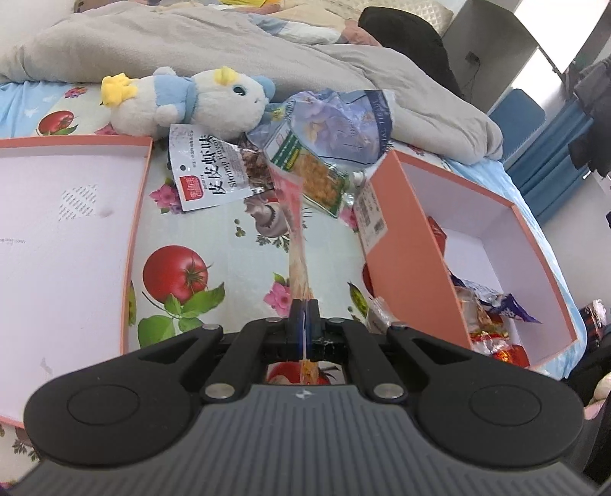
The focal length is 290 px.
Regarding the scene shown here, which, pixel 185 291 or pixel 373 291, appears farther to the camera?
pixel 373 291

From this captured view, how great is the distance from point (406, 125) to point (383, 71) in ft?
0.793

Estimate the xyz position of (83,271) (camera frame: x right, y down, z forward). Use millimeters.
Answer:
(-222, 32, 222)

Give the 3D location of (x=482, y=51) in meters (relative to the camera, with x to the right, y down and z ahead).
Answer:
(1.356, -1.441, 1.523)

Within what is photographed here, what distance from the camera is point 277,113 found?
1.309ft

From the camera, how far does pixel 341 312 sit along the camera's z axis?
31.8cm

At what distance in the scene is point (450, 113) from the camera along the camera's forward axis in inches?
29.40

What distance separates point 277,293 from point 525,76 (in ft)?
7.218

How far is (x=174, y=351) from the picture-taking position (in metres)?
0.078

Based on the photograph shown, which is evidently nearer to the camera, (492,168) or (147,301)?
(147,301)

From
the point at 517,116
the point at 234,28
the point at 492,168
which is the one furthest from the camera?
the point at 517,116

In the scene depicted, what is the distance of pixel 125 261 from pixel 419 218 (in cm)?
30.8

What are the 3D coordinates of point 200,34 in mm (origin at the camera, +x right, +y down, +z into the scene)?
(-222, -433, 462)

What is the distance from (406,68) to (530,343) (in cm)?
82.8

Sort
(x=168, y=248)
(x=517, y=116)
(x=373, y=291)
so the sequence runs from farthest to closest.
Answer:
(x=517, y=116) → (x=373, y=291) → (x=168, y=248)

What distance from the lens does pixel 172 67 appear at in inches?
15.33

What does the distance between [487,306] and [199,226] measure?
404mm

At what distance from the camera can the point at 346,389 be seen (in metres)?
0.061

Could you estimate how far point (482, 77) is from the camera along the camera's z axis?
159.4 centimetres

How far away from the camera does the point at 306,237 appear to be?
0.365 metres

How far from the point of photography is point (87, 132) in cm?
32.0

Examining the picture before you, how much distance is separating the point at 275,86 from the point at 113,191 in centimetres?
32.6

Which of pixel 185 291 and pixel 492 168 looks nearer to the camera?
pixel 185 291
